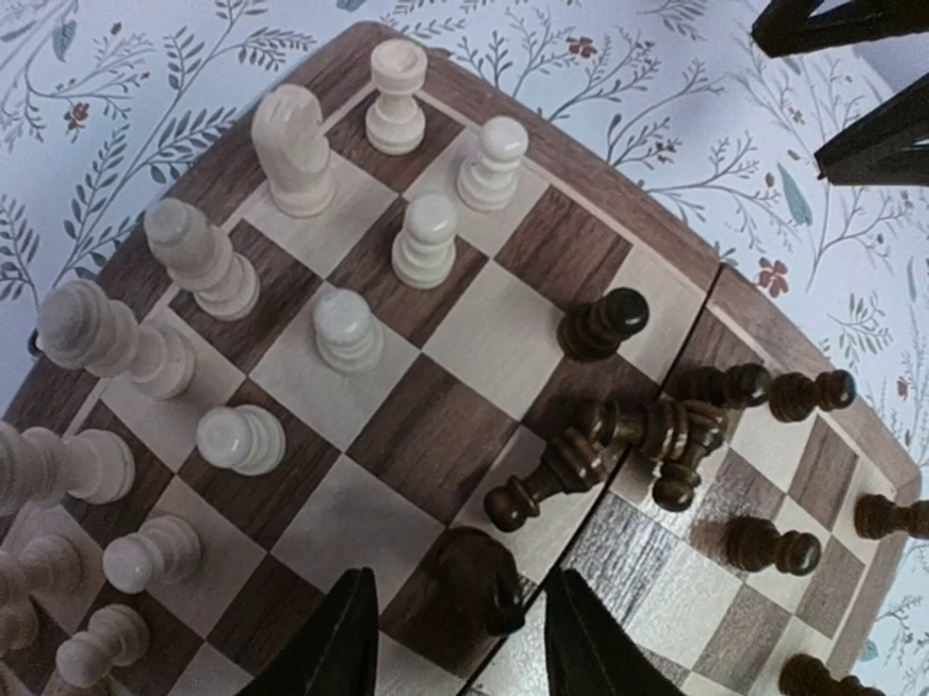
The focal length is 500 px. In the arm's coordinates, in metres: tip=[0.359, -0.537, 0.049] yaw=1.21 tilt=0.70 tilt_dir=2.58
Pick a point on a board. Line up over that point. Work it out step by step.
Board: pixel (398, 448)
Spot straight below the gripper: (462, 591)
Error right in the picture: about -0.013 m
Error up in the picture: about 0.031 m
Picture right, in the arm's axes = (cos(yaw), sin(yaw)) = (cos(1.21), sin(1.21)) = (0.353, 0.936)
Picture up, in the arm's axes = (-sin(yaw), cos(yaw)) = (-0.936, 0.353)
Move = error right * picture right + error up * picture up = -0.013 * (0.353, 0.936) + 0.031 * (-0.936, 0.353) = (-0.034, -0.001) m
Goal = tip + move = (0.359, -0.537) + (-0.034, -0.001) = (0.325, -0.538) m
Length of the move = sqrt((-0.034)^2 + (-0.001)^2) = 0.034 m
Lined up to begin with (within 0.02 m)? 0.034 >= 0.02, so no
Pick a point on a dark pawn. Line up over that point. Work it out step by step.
Dark pawn: pixel (591, 332)
Spot straight below the gripper: (462, 591)
Error right in the picture: about 0.030 m
Error up in the picture: about 0.056 m
Picture right, in the arm's axes = (cos(yaw), sin(yaw)) = (cos(1.21), sin(1.21)) = (0.353, 0.936)
Picture up, in the arm's axes = (-sin(yaw), cos(yaw)) = (-0.936, 0.353)
Move = error right * picture right + error up * picture up = 0.030 * (0.353, 0.936) + 0.056 * (-0.936, 0.353) = (-0.042, 0.048) m
Goal = tip + move = (0.359, -0.537) + (-0.042, 0.048) = (0.317, -0.489) m
Length of the move = sqrt((-0.042)^2 + 0.048^2) = 0.064 m
Lined up to begin with (within 0.02 m)? 0.064 >= 0.02, so no
